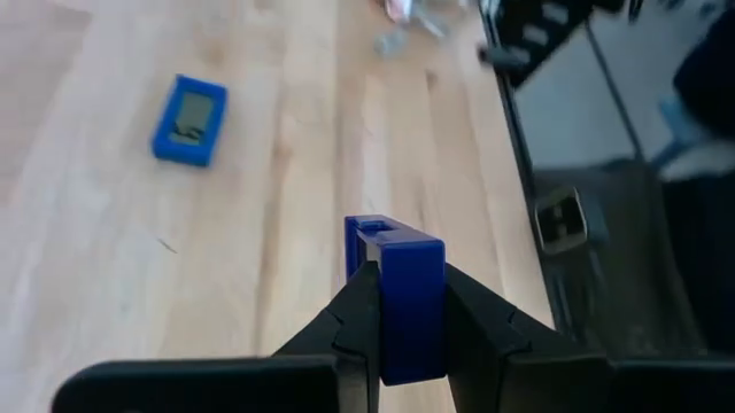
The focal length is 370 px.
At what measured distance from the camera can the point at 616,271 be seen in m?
0.354

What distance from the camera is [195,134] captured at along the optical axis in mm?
251

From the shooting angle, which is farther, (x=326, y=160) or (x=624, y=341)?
(x=624, y=341)

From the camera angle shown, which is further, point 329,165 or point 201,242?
point 329,165

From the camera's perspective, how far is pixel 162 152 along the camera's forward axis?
0.787 ft

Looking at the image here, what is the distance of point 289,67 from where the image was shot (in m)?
0.319

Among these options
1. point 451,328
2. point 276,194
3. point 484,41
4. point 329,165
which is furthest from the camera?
point 484,41

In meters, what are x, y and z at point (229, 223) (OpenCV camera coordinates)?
(-0.093, 0.008, 0.244)

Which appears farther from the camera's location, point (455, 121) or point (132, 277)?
point (455, 121)

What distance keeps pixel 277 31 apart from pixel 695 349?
48.7cm

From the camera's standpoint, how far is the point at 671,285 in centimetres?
37.1

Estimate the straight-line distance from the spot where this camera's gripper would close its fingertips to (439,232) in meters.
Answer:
0.196

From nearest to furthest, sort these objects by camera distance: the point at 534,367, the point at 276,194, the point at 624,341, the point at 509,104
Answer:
the point at 534,367 < the point at 276,194 < the point at 624,341 < the point at 509,104

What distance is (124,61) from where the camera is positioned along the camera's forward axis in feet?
0.876

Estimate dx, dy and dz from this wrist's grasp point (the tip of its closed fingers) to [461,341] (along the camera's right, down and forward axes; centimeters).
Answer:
(0.9, 0.8, -3.3)

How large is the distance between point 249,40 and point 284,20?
45mm

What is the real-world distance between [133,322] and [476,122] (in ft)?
1.079

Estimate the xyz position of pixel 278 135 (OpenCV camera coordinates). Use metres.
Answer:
(-0.071, -0.057, 0.286)

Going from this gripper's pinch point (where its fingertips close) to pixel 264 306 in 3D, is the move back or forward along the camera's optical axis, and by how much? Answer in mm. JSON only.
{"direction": "forward", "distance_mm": 120}

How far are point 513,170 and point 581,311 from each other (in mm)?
140

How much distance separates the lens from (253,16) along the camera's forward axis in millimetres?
330

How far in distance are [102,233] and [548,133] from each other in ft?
1.394

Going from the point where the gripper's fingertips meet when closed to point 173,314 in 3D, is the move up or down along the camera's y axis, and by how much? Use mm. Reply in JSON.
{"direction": "down", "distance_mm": 40}

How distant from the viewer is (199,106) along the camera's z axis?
10.34 inches

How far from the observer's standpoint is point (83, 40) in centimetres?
26.2

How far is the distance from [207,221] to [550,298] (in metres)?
0.274

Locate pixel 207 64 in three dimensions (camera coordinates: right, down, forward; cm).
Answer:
(-12.8, -11.5, 29.0)
